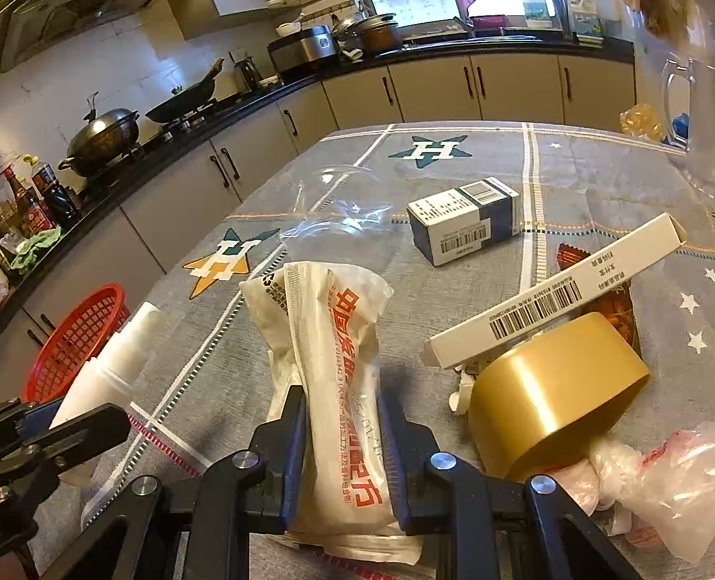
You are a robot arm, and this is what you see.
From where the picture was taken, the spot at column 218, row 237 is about 35 centimeters away.
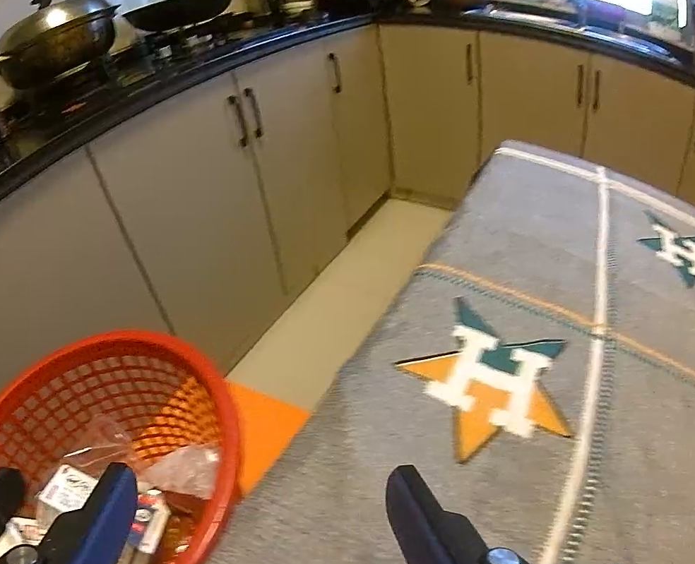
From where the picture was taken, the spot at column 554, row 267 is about 30 centimeters away.
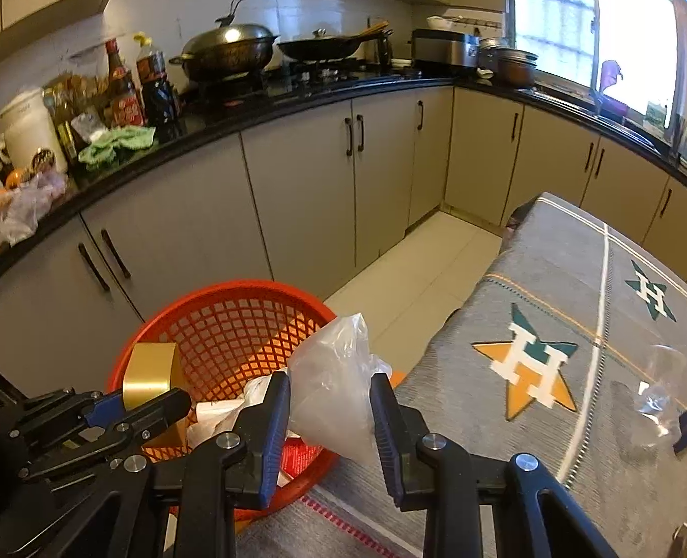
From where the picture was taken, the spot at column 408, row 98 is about 103 centimeters away.
